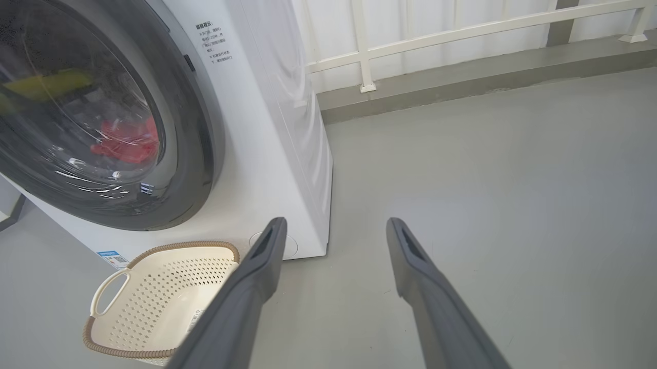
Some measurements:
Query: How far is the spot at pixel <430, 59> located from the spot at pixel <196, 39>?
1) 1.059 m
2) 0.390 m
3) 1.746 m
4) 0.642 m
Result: 1) 1.059 m
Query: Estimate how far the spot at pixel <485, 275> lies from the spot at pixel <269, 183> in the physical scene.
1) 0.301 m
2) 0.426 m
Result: 2) 0.426 m
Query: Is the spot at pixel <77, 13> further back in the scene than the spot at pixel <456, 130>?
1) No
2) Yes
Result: 1) No
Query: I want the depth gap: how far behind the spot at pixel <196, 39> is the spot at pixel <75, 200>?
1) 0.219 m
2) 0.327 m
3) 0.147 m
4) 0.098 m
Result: 3) 0.147 m
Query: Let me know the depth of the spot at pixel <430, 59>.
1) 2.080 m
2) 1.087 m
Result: 2) 1.087 m
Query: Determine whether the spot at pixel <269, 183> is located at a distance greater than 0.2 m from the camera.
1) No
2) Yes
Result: 2) Yes
